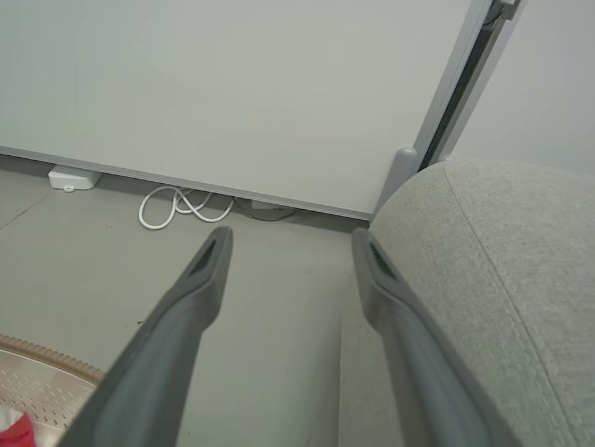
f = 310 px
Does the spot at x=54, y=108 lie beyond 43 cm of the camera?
yes
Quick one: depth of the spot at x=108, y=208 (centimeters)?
about 66.2 cm
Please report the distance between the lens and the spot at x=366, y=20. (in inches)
about 18.0 in
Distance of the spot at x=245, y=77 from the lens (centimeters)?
about 51.9 cm
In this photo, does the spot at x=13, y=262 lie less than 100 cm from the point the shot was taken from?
yes
